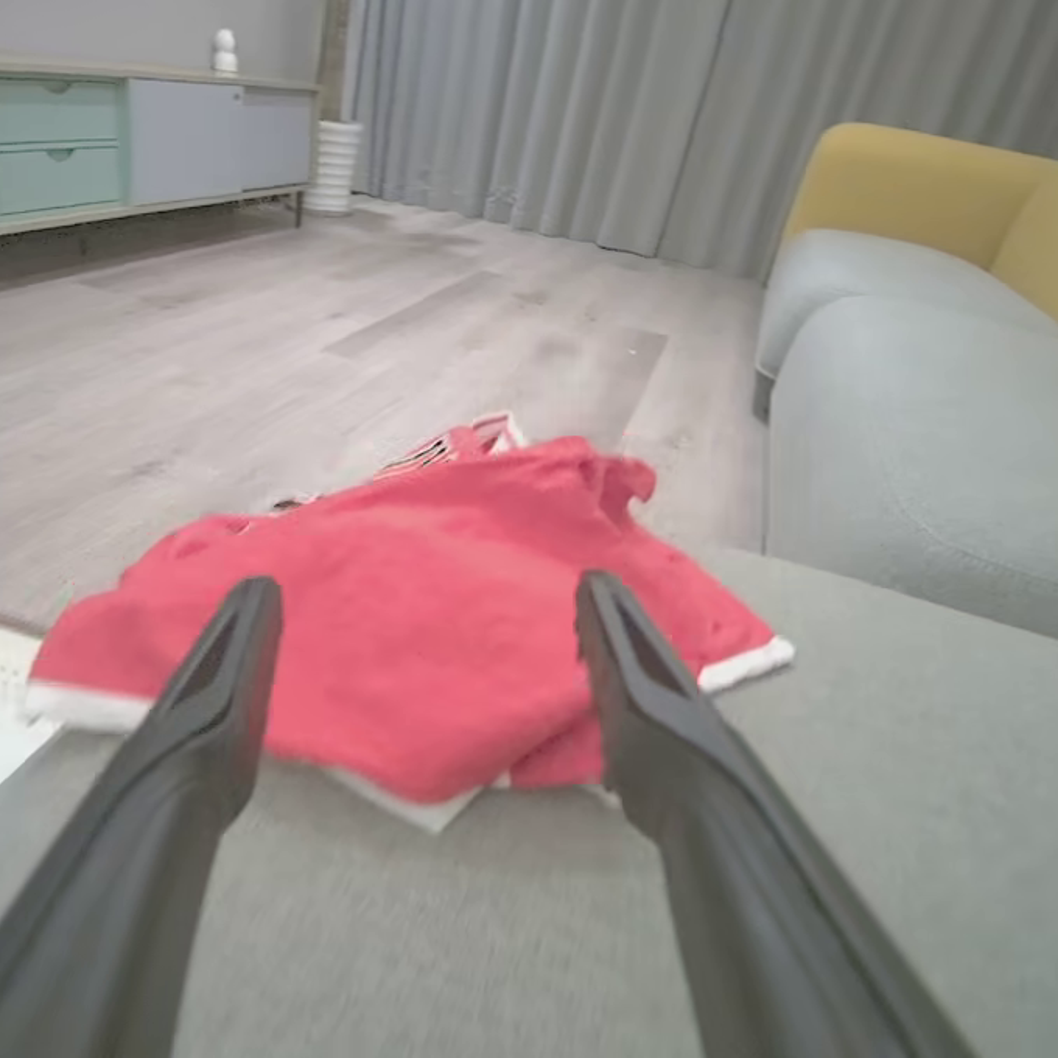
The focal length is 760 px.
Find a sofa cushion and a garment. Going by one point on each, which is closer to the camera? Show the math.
Sofa cushion: pixel (1001, 479), depth ~ 69.1 cm
Garment: pixel (427, 565), depth ~ 29.7 cm
Comparison: 29.7 < 69.1
Closer: garment
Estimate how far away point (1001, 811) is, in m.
0.298
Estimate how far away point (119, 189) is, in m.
2.079
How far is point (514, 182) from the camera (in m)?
3.740
